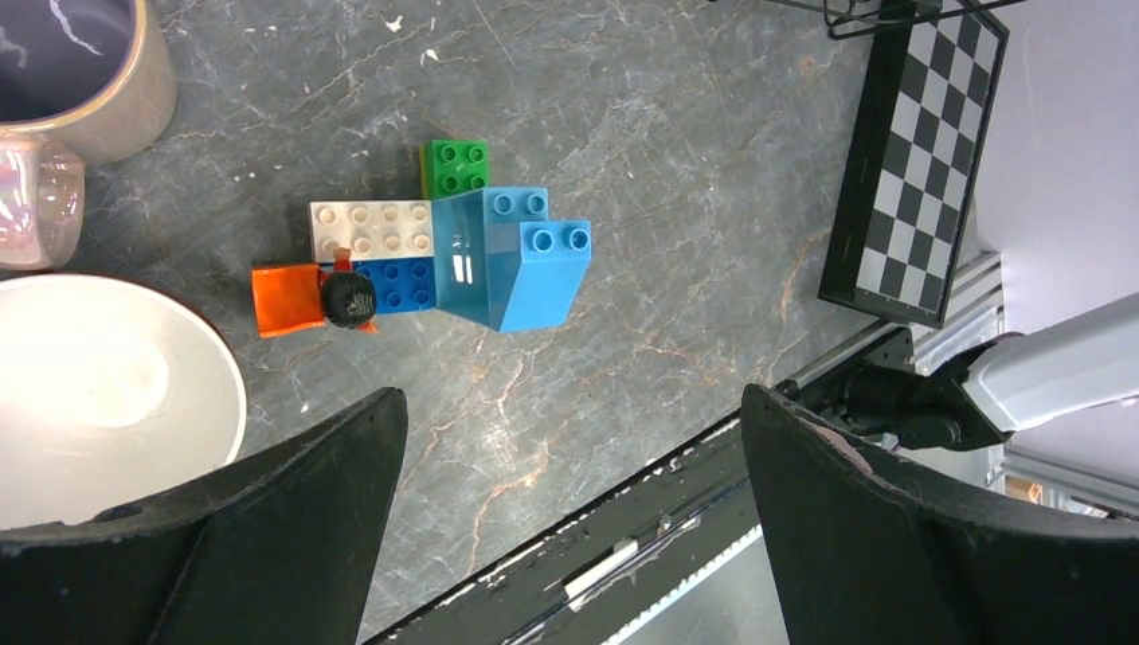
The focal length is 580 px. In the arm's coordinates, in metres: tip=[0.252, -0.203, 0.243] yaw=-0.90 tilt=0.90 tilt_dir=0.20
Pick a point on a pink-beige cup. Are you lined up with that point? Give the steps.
Pink-beige cup: pixel (81, 67)
Spot straight below the gripper: (383, 318)
Gap right in the picture ~ -0.132 m
Gap up in the picture ~ 0.125 m
Picture right, in the arm's axes = (cos(yaw), sin(yaw)) = (cos(-0.90), sin(-0.90)) = (0.622, -0.783)
Picture up, in the arm's axes = (-sin(yaw), cos(yaw)) = (0.783, 0.622)
Move = gap right * picture right + gap up * picture up = -0.132 * (0.622, -0.783) + 0.125 * (0.783, 0.622) = (0.016, 0.181) m
Target = tip + move = (0.252, -0.203) + (0.016, 0.181) = (0.268, -0.022) m
Length of the move = sqrt(0.016**2 + 0.181**2) = 0.182 m
Lined up (within 0.02 m)? 0.182 >= 0.02, so no
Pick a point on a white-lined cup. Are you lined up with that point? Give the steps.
White-lined cup: pixel (94, 390)
Spot straight below the gripper: (383, 318)
Gap right in the picture ~ -0.140 m
Gap up in the picture ~ -0.027 m
Picture right, in the arm's axes = (cos(yaw), sin(yaw)) = (cos(-0.90), sin(-0.90)) = (0.622, -0.783)
Picture up, in the arm's axes = (-sin(yaw), cos(yaw)) = (0.783, 0.622)
Move = gap right * picture right + gap up * picture up = -0.140 * (0.622, -0.783) + (-0.027) * (0.783, 0.622) = (-0.108, 0.093) m
Target = tip + move = (0.252, -0.203) + (-0.108, 0.093) = (0.144, -0.110) m
Length of the move = sqrt((-0.108)**2 + 0.093**2) = 0.143 m
Lined up (within 0.02 m)? 0.143 >= 0.02, so no
